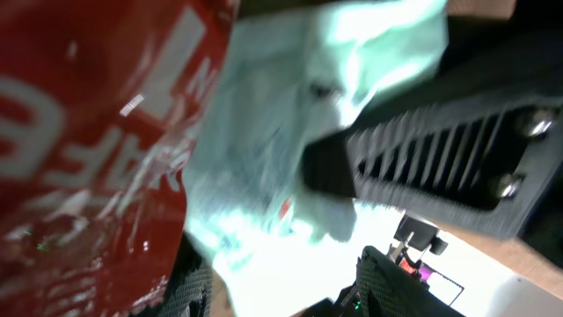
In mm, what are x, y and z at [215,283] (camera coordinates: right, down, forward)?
(-26, 47, 108)

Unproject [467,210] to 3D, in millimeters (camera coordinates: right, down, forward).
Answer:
(49, 14, 76)

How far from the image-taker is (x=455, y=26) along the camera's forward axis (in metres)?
0.09

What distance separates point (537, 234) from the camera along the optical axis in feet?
0.22

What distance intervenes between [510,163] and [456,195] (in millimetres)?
16

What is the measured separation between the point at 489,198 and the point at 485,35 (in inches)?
1.75

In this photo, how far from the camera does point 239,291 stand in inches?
4.83

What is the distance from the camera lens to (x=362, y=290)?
88 mm

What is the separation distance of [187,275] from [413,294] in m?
0.05

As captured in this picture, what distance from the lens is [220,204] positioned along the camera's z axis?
0.09 meters

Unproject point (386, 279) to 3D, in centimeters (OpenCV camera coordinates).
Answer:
(2.5, 3.0, 7.0)

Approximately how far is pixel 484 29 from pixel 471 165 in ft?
0.12

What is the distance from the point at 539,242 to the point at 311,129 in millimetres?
67

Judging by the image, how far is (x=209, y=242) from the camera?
9.5 centimetres

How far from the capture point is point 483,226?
0.07 m

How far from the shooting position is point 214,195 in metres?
0.09

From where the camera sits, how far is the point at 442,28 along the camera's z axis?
8.9 cm
